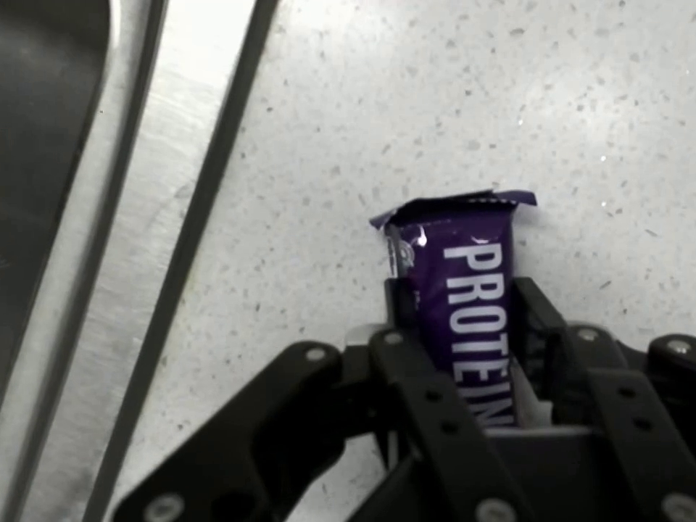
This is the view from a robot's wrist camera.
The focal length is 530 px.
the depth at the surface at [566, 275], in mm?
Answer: 171 mm
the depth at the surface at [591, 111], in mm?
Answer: 164 mm
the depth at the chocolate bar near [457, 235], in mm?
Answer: 149 mm
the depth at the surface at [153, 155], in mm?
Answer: 178 mm
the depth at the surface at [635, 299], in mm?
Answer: 170 mm
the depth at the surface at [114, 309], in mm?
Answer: 185 mm
